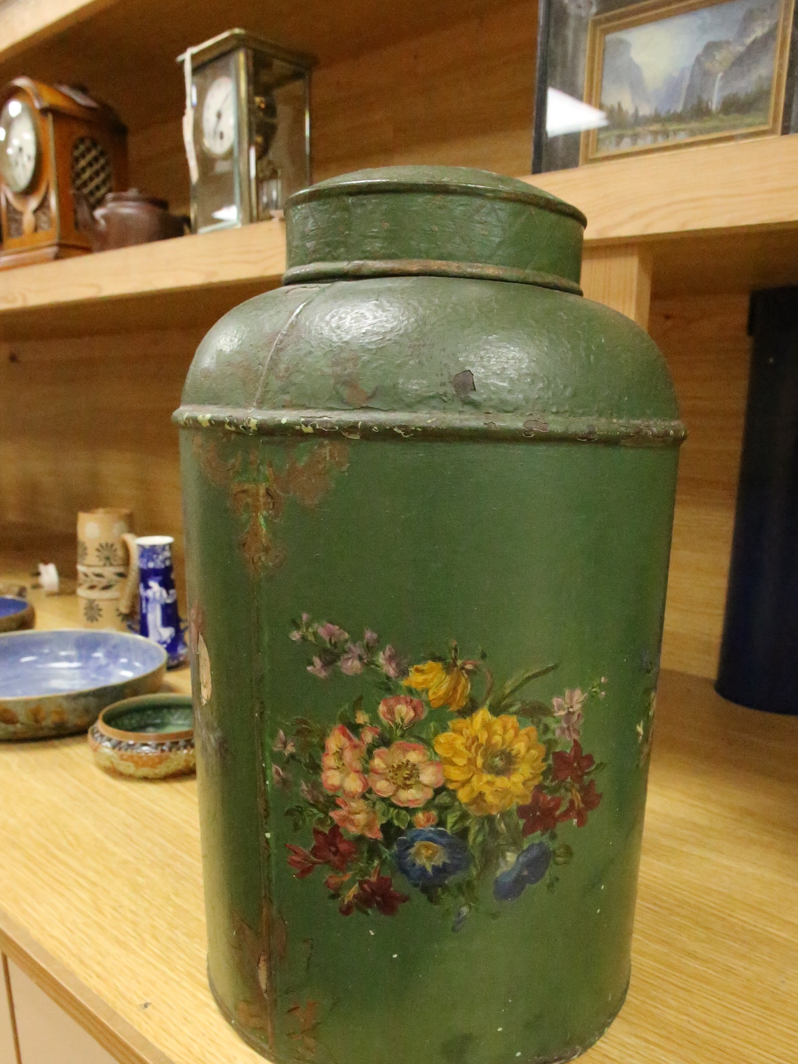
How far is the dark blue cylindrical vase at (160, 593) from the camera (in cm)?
131.1
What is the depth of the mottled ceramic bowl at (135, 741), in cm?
94.7
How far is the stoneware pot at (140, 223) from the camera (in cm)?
127.1
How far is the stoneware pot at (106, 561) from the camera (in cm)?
145.3
